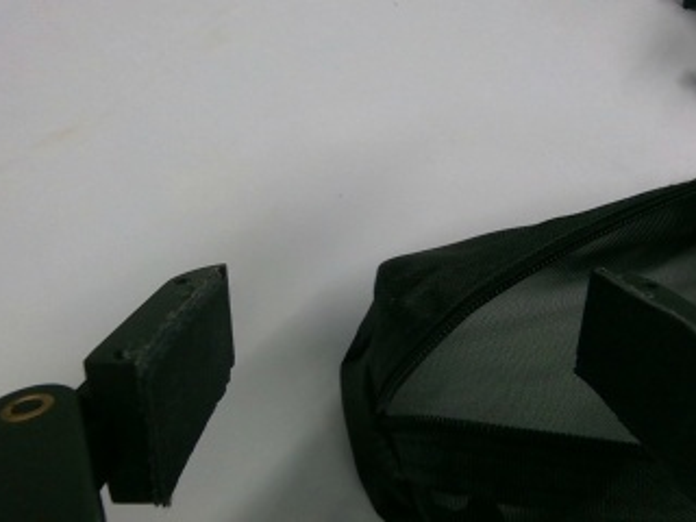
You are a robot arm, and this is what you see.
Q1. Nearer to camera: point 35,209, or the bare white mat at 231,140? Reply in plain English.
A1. Between the bare white mat at 231,140 and point 35,209, the nearer to the camera turns out to be point 35,209.

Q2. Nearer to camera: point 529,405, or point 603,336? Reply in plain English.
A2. Between point 603,336 and point 529,405, the nearer to the camera turns out to be point 603,336.

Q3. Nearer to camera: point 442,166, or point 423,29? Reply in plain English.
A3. Between point 423,29 and point 442,166, the nearer to the camera turns out to be point 442,166.

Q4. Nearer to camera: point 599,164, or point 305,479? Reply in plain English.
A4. Between point 305,479 and point 599,164, the nearer to the camera turns out to be point 305,479.

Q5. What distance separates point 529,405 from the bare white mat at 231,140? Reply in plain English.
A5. The actual distance between point 529,405 and the bare white mat at 231,140 is close to 15.2 cm.

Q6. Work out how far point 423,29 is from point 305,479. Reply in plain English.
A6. Point 423,29 and point 305,479 sit about 22.1 cm from each other.

